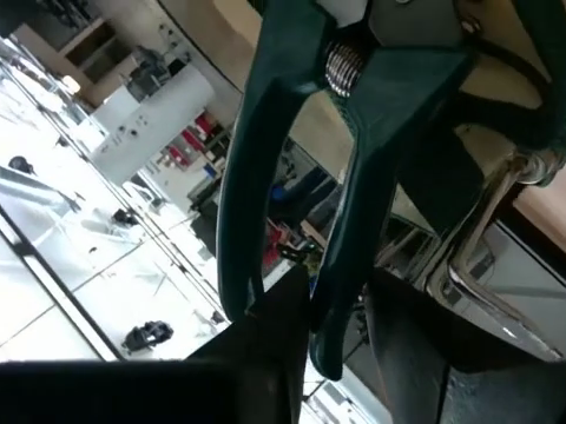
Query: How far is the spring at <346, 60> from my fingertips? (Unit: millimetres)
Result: approx. 59 mm
